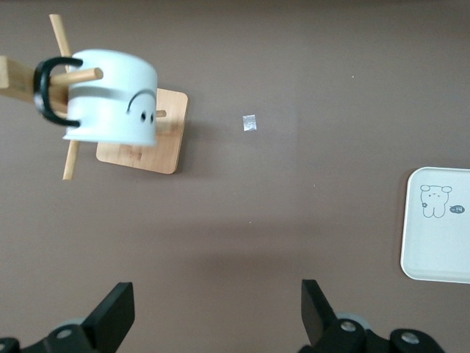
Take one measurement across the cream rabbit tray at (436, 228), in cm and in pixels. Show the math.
Real size ≈ 22.0 cm
Edges: (435, 168), (435, 280)
Size in the image = 280 - 168 = 112 px
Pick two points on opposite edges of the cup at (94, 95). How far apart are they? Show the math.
Real size ≈ 8.8 cm
Edges: (94, 141), (95, 49)
Size in the image = √((95 - 94)² + (141 - 49)²) = 92 px
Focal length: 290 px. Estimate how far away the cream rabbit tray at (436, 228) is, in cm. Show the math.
Distance from the camera = focal length · real size / size in the image = 290 · 22.0 / 112 = 57.0 cm
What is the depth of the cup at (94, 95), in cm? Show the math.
Distance from the camera = focal length · real size / size in the image = 290 · 8.8 / 92 = 27.7 cm
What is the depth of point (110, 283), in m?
0.580
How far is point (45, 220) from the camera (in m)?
0.579
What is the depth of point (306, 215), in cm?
55.9
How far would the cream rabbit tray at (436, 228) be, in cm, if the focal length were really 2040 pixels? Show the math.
Distance from the camera = focal length · real size / size in the image = 2040 · 22.0 / 112 = 400.7 cm
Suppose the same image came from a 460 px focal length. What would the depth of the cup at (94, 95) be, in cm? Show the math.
Distance from the camera = focal length · real size / size in the image = 460 · 8.8 / 92 = 44.0 cm
